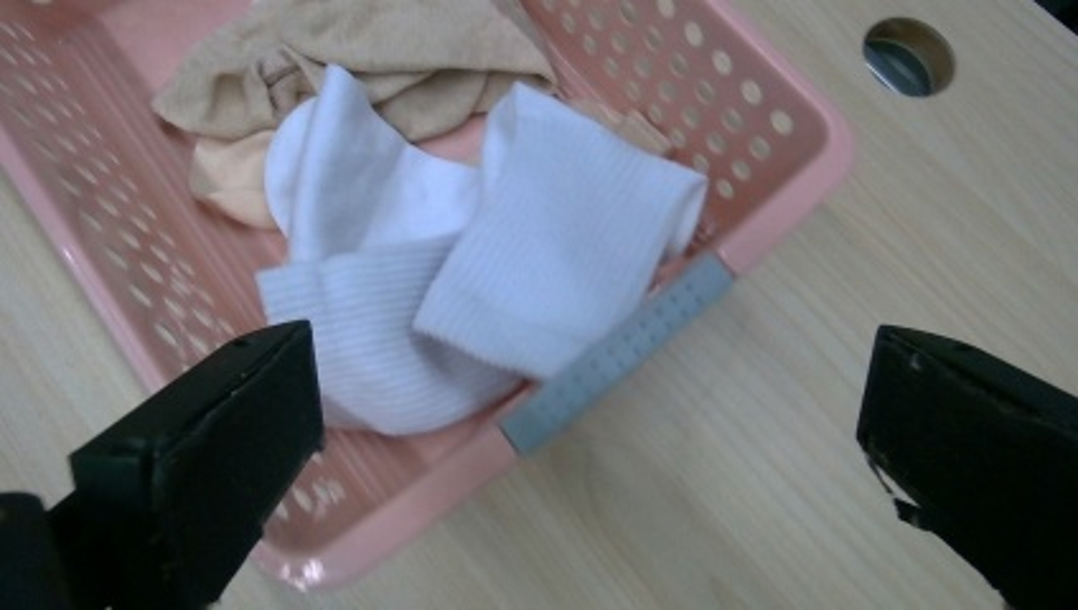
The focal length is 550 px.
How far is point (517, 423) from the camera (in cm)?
14.4
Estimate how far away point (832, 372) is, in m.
0.239
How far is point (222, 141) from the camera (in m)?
0.240
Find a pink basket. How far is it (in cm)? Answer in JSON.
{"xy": [667, 57], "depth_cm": 21.4}
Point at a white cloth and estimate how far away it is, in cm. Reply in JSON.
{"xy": [593, 204], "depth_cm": 19.9}
